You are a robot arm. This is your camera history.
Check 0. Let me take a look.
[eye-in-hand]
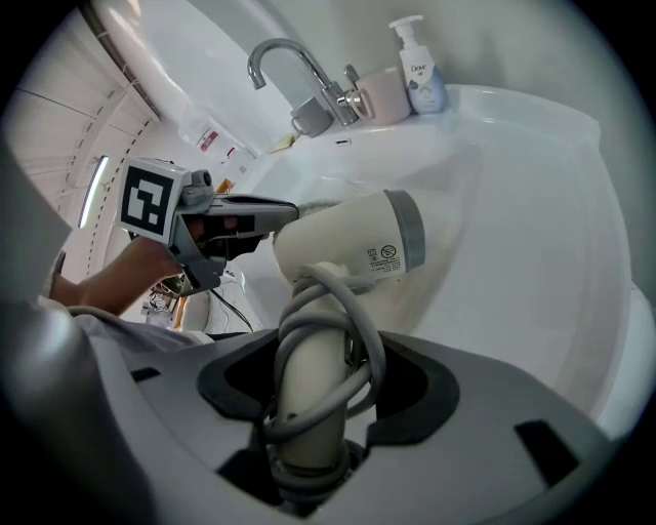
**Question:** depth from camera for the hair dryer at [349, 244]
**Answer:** 0.097 m

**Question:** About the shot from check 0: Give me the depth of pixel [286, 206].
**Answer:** 0.179 m

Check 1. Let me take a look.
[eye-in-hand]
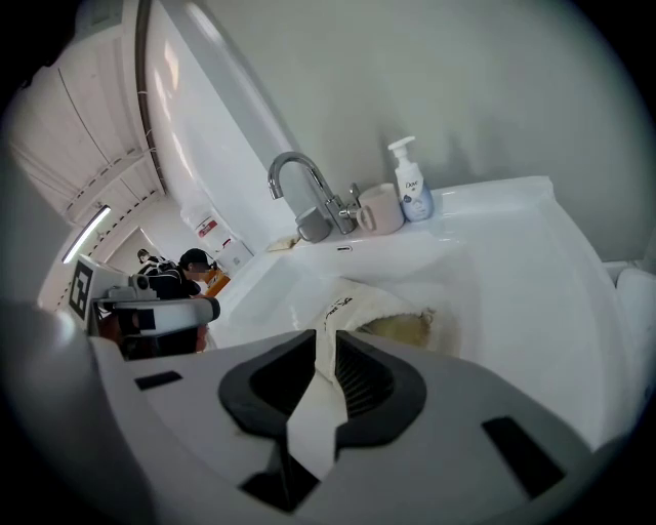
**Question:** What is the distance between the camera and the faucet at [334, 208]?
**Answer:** 0.404 m

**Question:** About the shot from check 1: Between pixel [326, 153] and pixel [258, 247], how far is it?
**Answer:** 0.905 m

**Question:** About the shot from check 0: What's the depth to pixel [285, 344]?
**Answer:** 0.072 m

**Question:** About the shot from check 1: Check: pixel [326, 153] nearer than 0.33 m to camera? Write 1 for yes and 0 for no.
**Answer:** 0

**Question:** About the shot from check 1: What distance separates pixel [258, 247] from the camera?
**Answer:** 1.166 m

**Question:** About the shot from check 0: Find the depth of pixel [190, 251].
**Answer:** 0.129 m

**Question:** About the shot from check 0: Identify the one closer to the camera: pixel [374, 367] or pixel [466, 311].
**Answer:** pixel [374, 367]

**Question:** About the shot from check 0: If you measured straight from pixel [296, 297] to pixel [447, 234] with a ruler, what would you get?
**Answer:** 0.261 m

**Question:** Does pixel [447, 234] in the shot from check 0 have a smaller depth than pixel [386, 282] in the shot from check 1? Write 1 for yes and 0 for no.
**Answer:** 1

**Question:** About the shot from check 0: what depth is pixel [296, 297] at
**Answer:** 0.082 m

